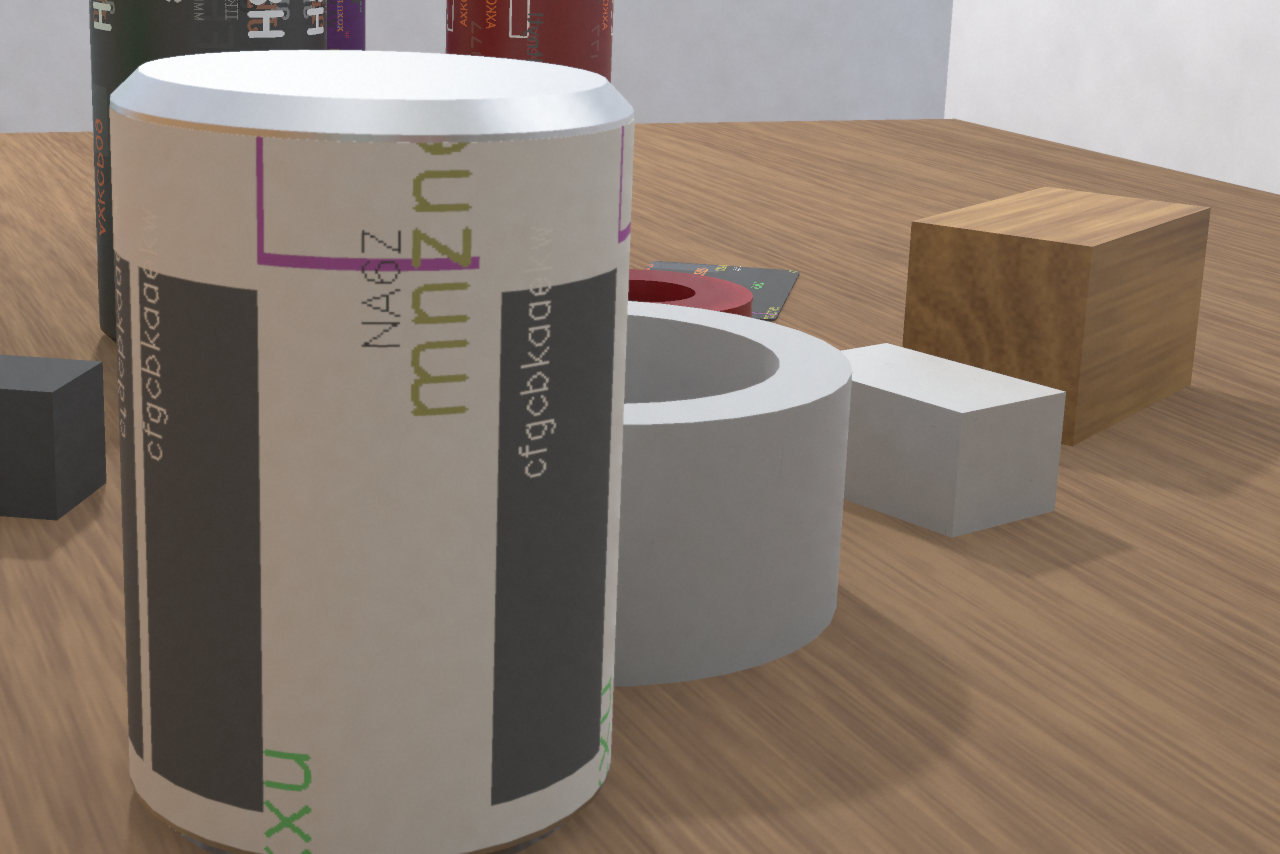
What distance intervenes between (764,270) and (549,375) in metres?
0.465

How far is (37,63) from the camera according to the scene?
109.48 inches

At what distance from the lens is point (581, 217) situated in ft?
0.903

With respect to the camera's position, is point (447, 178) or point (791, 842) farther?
point (791, 842)

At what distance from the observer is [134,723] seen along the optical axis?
299mm

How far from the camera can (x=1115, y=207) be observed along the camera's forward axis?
0.575 m

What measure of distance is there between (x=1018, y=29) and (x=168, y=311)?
37.63 inches

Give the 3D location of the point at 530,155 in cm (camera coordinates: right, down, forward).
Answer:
(-1.4, -3.5, 26.6)

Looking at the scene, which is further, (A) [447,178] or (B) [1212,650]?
(B) [1212,650]

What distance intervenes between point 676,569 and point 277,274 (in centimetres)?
11.8

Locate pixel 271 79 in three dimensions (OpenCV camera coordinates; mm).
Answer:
(-50, -47, 277)

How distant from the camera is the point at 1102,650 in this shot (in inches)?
15.21

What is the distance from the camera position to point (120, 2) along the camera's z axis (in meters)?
0.553

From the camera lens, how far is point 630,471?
0.350 m

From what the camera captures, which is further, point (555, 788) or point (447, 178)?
point (555, 788)

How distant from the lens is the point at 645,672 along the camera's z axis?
0.361m

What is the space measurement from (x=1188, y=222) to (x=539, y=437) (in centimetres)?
34.0
